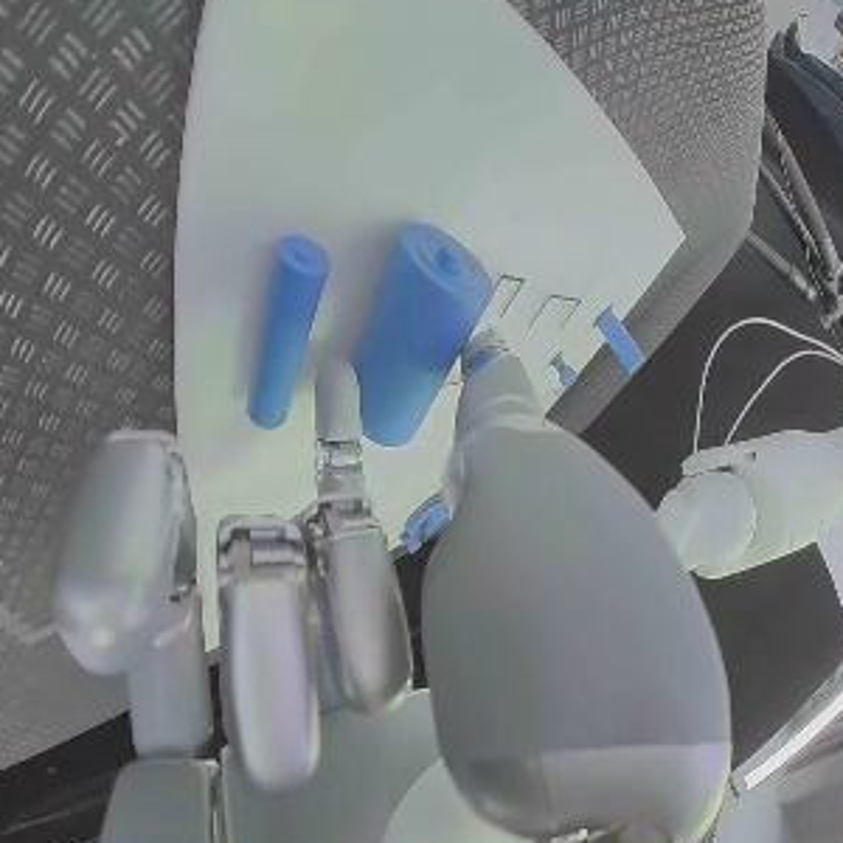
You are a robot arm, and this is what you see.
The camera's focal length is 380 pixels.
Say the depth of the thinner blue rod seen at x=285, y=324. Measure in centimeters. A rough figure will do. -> I'd estimate 9 centimeters.
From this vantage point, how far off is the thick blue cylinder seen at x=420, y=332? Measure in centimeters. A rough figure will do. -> Looks like 11 centimeters.
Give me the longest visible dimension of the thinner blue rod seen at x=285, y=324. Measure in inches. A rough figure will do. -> Roughly 2 inches at its longest.
